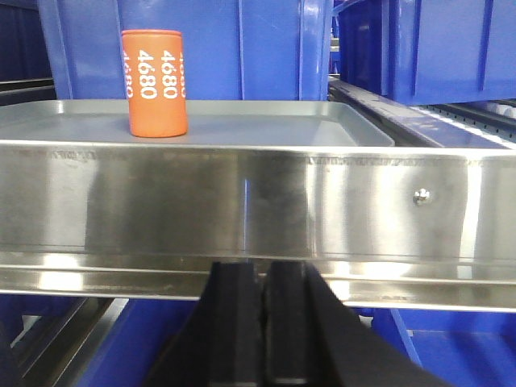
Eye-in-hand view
[request] How far apart are the jaw tips and the orange capacitor (millimeters)? Use a full sentence.
[reply] The Euclidean distance from the gripper fingertips to the orange capacitor is 226mm.
[request] Is the gap between the fingertips and the shallow silver tray smaller than 100mm?
[reply] Nope.
[request] How far ahead, along the approach direction, is the shelf rail from the gripper fingers (millimeters)? Use a full sentence.
[reply] The gripper's remaining advance to be level with the shelf rail is 88mm.
